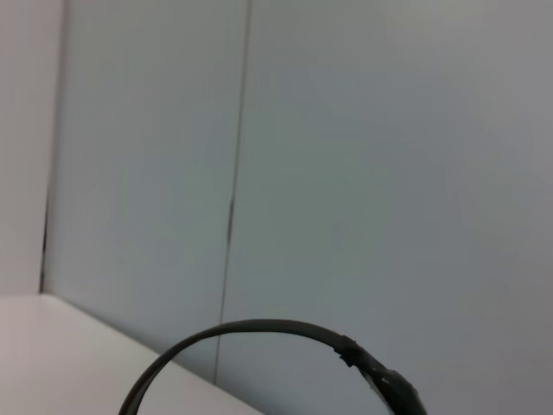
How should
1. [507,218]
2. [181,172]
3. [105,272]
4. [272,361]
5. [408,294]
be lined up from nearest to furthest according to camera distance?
[507,218] < [408,294] < [272,361] < [181,172] < [105,272]

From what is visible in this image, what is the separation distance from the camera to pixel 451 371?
1.330 ft

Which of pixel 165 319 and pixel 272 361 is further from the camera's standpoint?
pixel 165 319

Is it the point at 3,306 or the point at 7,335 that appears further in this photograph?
the point at 3,306

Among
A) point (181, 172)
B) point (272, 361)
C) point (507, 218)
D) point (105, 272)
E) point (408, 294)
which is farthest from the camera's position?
point (105, 272)

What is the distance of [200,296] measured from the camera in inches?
23.63

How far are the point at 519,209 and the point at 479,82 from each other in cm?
9.8

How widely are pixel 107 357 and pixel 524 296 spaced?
0.456 m

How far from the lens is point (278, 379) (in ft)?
1.731

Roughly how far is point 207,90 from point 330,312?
279 millimetres

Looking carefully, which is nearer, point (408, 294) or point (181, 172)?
point (408, 294)

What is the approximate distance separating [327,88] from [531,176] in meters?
0.196

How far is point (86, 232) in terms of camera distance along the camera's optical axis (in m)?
0.740

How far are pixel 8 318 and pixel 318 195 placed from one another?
1.531ft

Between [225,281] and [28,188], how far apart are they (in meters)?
0.379

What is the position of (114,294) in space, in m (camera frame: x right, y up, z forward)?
(-0.224, -0.115, 0.704)

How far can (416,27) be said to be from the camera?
0.420m

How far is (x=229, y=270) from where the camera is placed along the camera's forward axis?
570 mm

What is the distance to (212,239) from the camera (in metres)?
0.586

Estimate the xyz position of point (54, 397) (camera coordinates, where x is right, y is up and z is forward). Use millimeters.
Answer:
(-216, -179, 500)

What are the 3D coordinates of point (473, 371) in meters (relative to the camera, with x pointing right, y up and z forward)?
(0.142, -0.121, 0.394)

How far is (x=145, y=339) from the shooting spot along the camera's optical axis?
66.4 cm

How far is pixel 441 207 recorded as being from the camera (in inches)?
16.08
